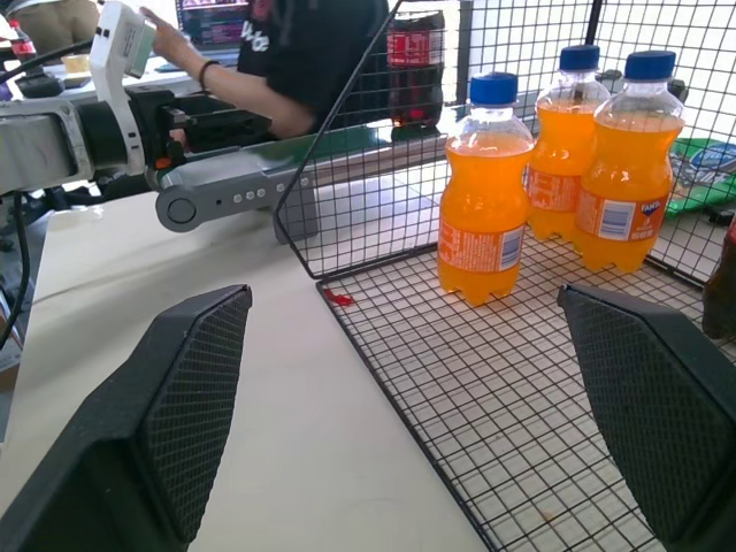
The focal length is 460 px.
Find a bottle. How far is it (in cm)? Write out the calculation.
Location: (484, 207)
Edge pixels: (477, 305), (494, 74)
Size in the image = sqrt((494 - 477)**2 + (305 - 74)**2) = 232 px
Physical size ~ 16.1 cm
Depth = focal length * physical size / size in the image = 460 * 16.1 / 232 = 31.9 cm
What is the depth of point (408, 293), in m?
0.371
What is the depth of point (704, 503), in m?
0.061
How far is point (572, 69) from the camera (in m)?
0.361
